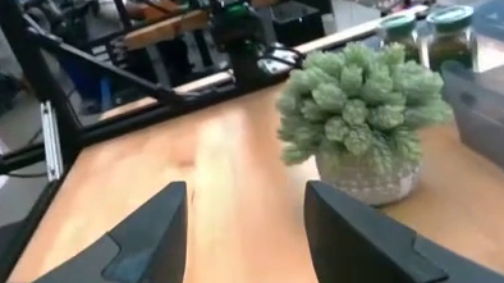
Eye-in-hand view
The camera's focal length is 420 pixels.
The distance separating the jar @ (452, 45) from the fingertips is 44.0 cm.
